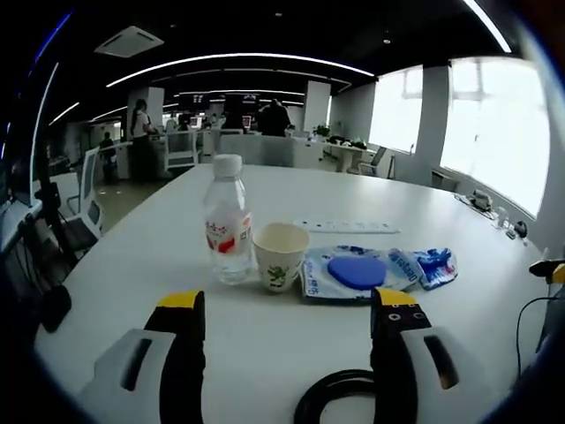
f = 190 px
grip width for the white paper cup at <281, 243>:
5.6 cm
the white paper cup at <281, 243> end-to-end length:
9.5 cm
nearer of the white power strip at <316, 225> and the white paper cup at <281, 243>:
the white paper cup
